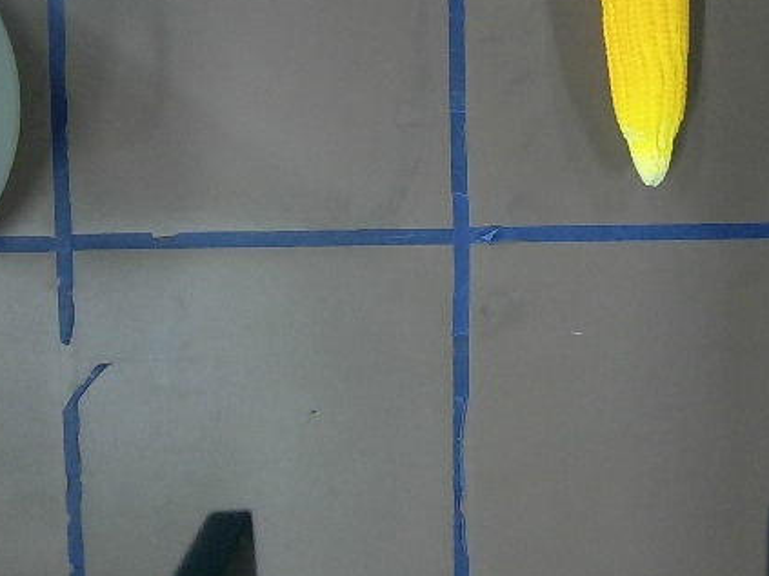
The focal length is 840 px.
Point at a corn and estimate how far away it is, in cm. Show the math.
Position in the image: (640, 9)
Endpoints: (601, 20), (689, 14)
Span in pixels = sqrt((689 - 601)^2 + (20 - 14)^2) = 88 px
Physical span: about 4.8 cm
Distance from the camera = focal length * physical span / span in pixels = 840 * 4.8 / 88 = 45.8 cm
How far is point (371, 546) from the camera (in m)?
0.537
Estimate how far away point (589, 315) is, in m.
0.529
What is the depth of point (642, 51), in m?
0.476
